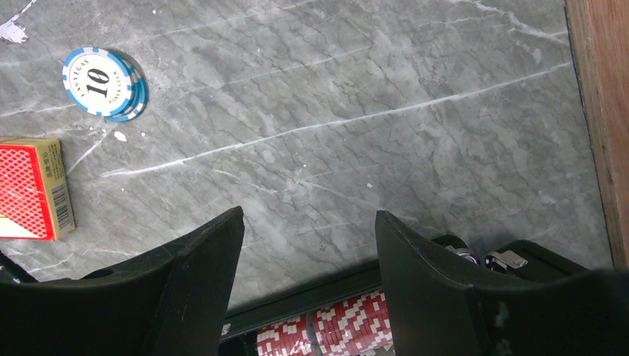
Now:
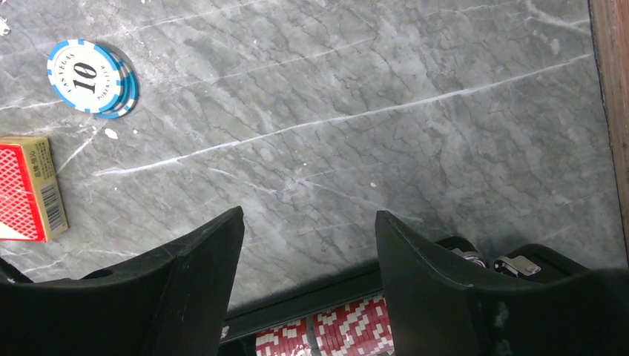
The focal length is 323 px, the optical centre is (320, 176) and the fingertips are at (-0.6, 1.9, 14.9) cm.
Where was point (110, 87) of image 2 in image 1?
[121, 91]
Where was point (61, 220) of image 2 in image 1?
[69, 220]
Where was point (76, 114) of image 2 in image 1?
[87, 117]
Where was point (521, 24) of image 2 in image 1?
[505, 35]
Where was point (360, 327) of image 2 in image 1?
[358, 322]
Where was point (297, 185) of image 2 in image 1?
[297, 186]
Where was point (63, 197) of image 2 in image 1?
[71, 198]
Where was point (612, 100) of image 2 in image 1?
[591, 105]
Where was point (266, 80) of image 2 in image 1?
[269, 86]
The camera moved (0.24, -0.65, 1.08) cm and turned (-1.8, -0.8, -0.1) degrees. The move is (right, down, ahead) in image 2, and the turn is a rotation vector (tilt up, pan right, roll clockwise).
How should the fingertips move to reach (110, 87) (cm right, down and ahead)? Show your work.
Same point in image 1: (121, 91)
Lens distortion: small
Without the rotation = (121, 91) rotated by (1.8, 0.8, 0.1) degrees = (126, 80)
Disparity in x = 126 − 110 = 16 px
Pixels from centre = 126 − 320 = -194 px
Depth = (focal length × move right − pixels from centre × move ahead) ÷ disparity = (323 × 0.24 − (-194) × 1.08) ÷ 16 = (77.52 − (-209.52)) ÷ 16 = 287.04 ÷ 16 = 17.9 cm
Right of the camera = (x − centre x) × depth ÷ focal length = (110 − 320) × 17.9 ÷ 323 = -11.6 cm
Down from the camera = (y − centre y) × depth ÷ focal length = (87 − 176) × 17.9 ÷ 323 = -4.9 cm
Offset = (right, down, depth) − fingertips = (-11.6, -4.9, 17.9) − (-0.6, 1.9, 14.9) = (-11.0, -6.8, 3.0) cm
If I closed now, would that point be between the fingertips? no
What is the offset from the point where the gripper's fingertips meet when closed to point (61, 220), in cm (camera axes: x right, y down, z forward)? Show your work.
Same point in image 1: (69, 220)
Lens distortion: small
Without the rotation = (69, 220) rotated by (1.8, 0.8, 0.1) degrees = (77, 209)
Disparity in x = 77 − 61 = 16 px
Pixels from centre = 77 − 320 = -243 px
Depth = (focal length × move right − pixels from centre × move ahead) ÷ disparity = (323 × 0.24 − (-243) × 1.08) ÷ 16 = (77.52 − (-262.44)) ÷ 16 = 339.96 ÷ 16 = 21.2 cm
Right of the camera ≈ -17.2 cm
Down from the camera ≈ 2.9 cm
Offset = (right, down, depth) − fingertips = (-17.2, 2.9, 21.2) − (-0.6, 1.9, 14.9) = (-16.6, 1.0, 6.3) cm
If I closed now, would that point be between the fingertips? no
